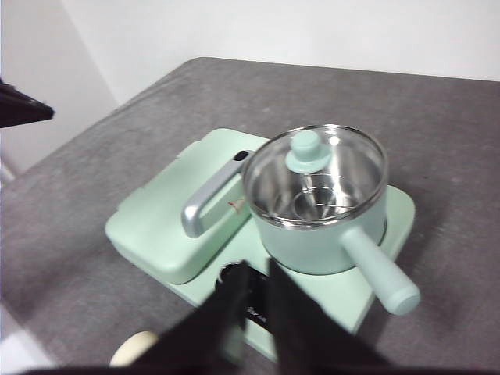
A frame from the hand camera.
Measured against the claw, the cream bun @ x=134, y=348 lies left.
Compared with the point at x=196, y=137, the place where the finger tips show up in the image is lower.
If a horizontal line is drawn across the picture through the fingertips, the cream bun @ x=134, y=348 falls below it.
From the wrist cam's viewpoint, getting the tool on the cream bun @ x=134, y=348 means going down.
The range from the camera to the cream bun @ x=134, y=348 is 40 centimetres.
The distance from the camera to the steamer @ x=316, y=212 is 39 centimetres.
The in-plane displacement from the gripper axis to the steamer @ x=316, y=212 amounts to 7 centimetres right and 10 centimetres down.
